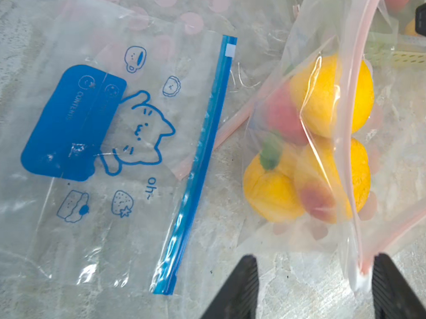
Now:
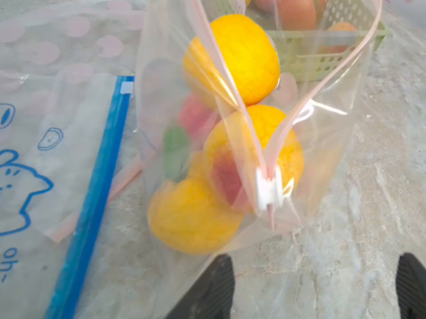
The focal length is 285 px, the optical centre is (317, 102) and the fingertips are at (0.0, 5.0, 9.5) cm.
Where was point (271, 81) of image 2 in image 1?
[363, 122]
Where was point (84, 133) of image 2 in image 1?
[196, 86]
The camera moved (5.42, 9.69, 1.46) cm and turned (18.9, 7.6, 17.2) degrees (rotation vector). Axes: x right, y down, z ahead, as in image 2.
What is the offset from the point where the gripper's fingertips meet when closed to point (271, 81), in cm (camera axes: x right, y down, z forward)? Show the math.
Same point in image 1: (363, 122)
Lens distortion: small
With the camera's turn undone = (363, 122) rotated by (-18.9, -7.6, -17.2) degrees = (346, 210)
Disparity in y = 210 - 81 = 129 px
Pixels from centre = 210 - 102 = 108 px
Depth = (focal length · move down - pixels from centre · move ahead) / disparity = (285 · 9.69 - 108 · 1.46) / 129 = (2761.65 - 157.68) / 129 = 2603.97 / 129 = 20.2 cm
Right of the camera = (x - centre x) · depth / focal length = (271 - 317) · 20.2 / 285 = -3.3 cm
Down from the camera = (y - centre y) · depth / focal length = (81 - 102) · 20.2 / 285 = -1.5 cm
Offset = (right, down, depth) - fingertips = (-3.3, -1.5, 20.2) - (0.0, 5.0, 9.5) = (-3.3, -6.5, 10.7) cm
Between the fingers? no
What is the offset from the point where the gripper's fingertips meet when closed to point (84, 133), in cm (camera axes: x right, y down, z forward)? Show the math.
Same point in image 1: (196, 86)
Lens distortion: small
With the camera's turn undone = (196, 86) rotated by (-18.9, -7.6, -17.2) degrees = (155, 232)
Disparity in y = 232 - 133 = 99 px
Pixels from centre = 232 - 102 = 130 px
Depth = (focal length · move down - pixels from centre · move ahead) / disparity = (285 · 9.69 - 130 · 1.46) / 99 = (2761.65 - 189.8) / 99 = 2571.85 / 99 = 26.0 cm
Right of the camera ≈ -21.3 cm
Down from the camera ≈ 2.6 cm
Offset = (right, down, depth) - fingertips = (-21.3, 2.6, 26.0) - (0.0, 5.0, 9.5) = (-21.3, -2.4, 16.5) cm
Between the fingers? no
